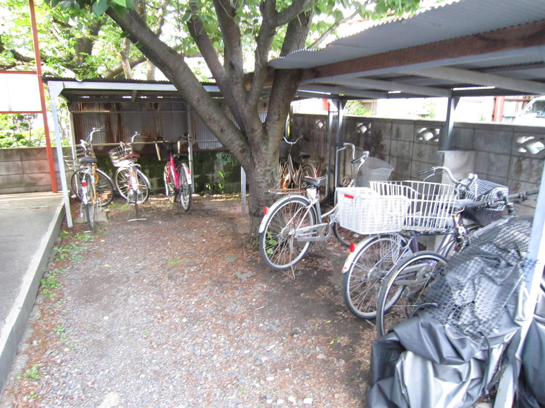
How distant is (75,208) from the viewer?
22.4ft

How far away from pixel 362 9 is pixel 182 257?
146 inches

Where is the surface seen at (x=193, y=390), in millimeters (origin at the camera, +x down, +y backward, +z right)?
(1256, -2529, -531)

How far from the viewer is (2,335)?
271cm

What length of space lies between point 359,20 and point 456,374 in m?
11.4

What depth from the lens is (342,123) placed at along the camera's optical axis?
6410mm

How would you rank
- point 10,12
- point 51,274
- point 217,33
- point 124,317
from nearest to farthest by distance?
point 124,317 < point 51,274 < point 217,33 < point 10,12

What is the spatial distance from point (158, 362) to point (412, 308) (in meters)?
1.90

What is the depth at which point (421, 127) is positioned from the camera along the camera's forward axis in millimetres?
4750

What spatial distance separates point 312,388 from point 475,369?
102 centimetres

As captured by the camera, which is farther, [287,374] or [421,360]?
[287,374]

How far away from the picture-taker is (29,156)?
713cm

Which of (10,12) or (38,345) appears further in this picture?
(10,12)

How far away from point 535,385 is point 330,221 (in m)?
2.46

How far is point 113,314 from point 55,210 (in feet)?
10.6

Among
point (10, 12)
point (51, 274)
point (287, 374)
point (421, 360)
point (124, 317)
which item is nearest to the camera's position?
point (421, 360)

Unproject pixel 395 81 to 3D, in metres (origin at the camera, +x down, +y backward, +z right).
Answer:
(-1.45, -4.45, 1.46)

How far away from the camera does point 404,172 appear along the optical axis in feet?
16.6

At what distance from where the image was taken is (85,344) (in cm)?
302

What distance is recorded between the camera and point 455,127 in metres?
4.29

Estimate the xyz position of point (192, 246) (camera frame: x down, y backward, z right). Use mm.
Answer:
(572, -5090, -1075)

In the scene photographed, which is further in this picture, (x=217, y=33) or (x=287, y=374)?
(x=217, y=33)

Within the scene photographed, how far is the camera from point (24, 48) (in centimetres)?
881
